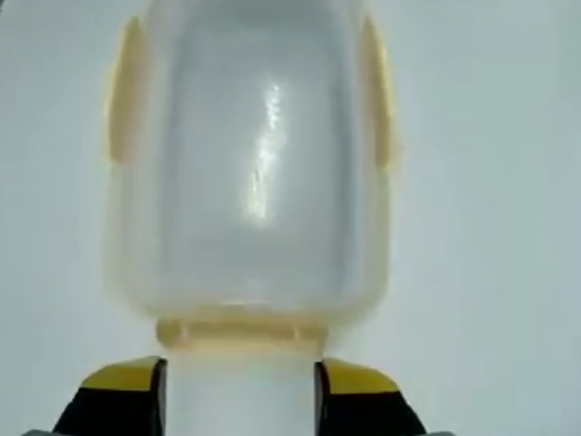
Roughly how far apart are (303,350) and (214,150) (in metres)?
0.128

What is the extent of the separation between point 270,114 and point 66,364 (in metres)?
0.210

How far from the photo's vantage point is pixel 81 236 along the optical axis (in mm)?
177

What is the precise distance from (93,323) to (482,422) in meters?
0.290

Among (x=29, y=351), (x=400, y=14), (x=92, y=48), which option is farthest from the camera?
(x=400, y=14)

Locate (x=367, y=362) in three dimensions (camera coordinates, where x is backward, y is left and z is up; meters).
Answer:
(-0.187, -0.049, -0.087)

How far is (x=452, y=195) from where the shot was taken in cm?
20.0

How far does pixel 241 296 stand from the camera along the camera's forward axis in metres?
0.183

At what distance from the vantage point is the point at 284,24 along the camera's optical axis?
0.200m

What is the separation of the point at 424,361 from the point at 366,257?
82mm

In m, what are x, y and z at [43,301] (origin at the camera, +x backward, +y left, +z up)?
(-0.170, 0.160, -0.057)

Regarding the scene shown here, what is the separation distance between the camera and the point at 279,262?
187 millimetres

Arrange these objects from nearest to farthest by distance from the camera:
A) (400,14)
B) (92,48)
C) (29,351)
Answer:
(29,351) → (92,48) → (400,14)

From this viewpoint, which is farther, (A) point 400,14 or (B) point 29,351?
(A) point 400,14

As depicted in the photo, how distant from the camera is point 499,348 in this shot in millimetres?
196

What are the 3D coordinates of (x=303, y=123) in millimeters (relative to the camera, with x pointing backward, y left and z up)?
(-194, -9, 56)

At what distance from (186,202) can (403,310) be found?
0.145m

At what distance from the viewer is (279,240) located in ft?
0.616

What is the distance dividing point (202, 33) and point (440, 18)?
7.30 inches

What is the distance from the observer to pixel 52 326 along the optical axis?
0.170m

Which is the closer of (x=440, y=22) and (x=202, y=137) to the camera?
(x=202, y=137)

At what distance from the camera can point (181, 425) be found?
173 mm

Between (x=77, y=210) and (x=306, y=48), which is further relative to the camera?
(x=306, y=48)
